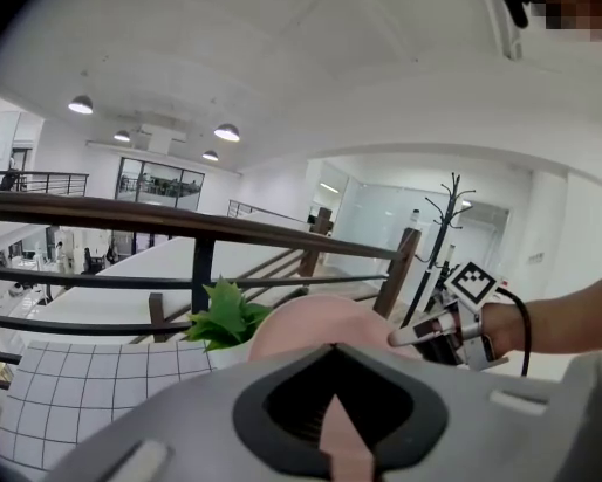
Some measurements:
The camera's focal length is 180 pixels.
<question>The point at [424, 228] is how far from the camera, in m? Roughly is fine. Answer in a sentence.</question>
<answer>In this image, the depth of the point at [424, 228] is roughly 2.9 m.</answer>
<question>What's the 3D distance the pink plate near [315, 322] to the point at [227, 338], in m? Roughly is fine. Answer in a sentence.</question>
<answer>Taking depth into account, the pink plate near [315, 322] and the point at [227, 338] are 0.2 m apart.</answer>
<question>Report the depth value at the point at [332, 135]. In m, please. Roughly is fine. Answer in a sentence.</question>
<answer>The distance from the camera to the point at [332, 135] is 2.5 m.</answer>
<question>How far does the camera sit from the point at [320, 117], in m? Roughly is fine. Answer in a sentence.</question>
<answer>The estimated depth of the point at [320, 117] from the camera is 2.8 m.</answer>
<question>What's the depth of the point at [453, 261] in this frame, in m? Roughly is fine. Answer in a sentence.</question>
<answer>Seen from the camera, the point at [453, 261] lies at a depth of 4.3 m.</answer>
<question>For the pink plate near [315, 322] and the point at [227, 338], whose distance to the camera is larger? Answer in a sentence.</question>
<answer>Between the pink plate near [315, 322] and the point at [227, 338], the object deeper in the scene is the point at [227, 338].</answer>
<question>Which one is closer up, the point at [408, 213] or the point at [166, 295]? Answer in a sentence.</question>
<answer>Between the point at [408, 213] and the point at [166, 295], the one that comes first in depth is the point at [166, 295].</answer>
